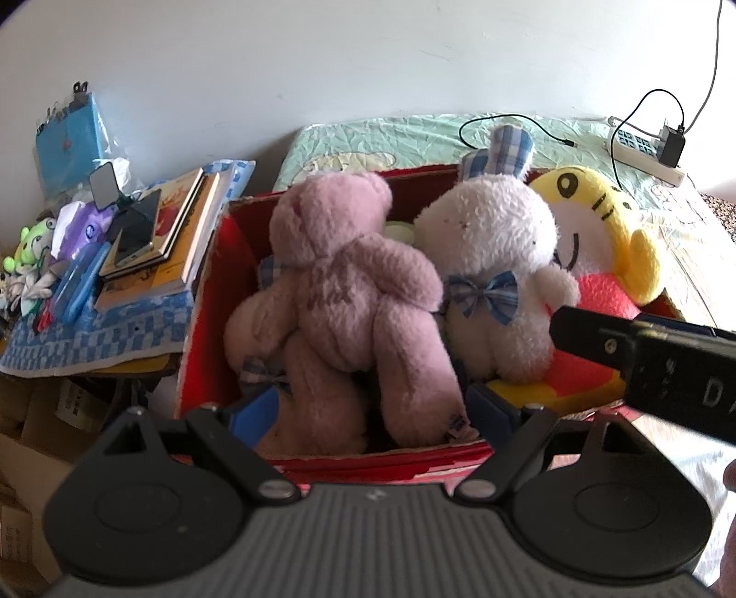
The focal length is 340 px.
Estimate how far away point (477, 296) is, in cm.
18.0
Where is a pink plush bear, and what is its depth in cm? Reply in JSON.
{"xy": [356, 297], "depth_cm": 15.6}
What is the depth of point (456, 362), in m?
0.20
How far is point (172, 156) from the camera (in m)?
0.59
